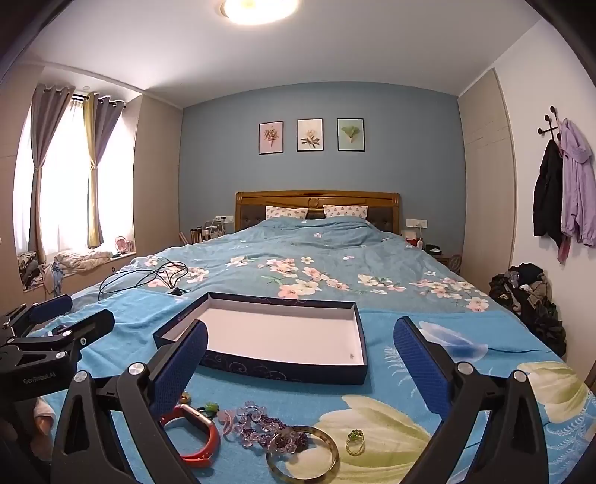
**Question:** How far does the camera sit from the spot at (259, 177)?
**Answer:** 2.48 m

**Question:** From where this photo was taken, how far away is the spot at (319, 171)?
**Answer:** 2.34 m

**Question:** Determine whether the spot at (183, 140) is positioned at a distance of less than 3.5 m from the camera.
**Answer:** yes

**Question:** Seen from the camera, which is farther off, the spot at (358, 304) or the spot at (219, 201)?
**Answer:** the spot at (219, 201)

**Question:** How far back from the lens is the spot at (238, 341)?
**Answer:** 0.33 m

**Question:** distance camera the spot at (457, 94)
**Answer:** 1.70 m

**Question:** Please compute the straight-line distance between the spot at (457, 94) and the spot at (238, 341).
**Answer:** 3.21 m

